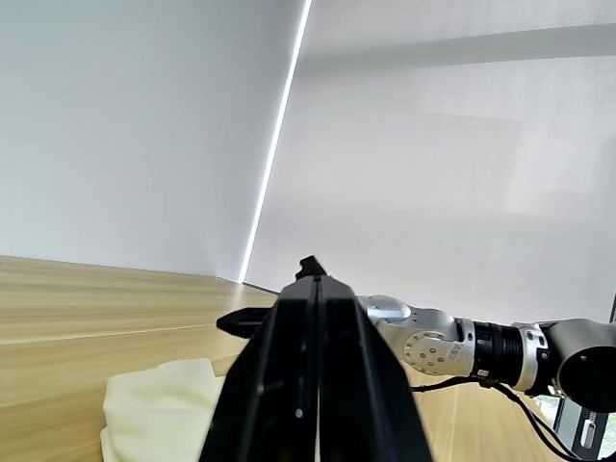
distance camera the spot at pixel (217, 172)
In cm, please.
90.4 cm

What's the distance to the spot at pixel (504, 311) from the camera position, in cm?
71.5 cm

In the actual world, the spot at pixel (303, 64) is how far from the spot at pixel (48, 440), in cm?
112.4 cm

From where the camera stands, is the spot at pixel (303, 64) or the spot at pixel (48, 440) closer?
the spot at pixel (48, 440)

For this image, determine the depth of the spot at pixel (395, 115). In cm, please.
85.7 cm

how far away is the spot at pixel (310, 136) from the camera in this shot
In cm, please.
97.1 cm

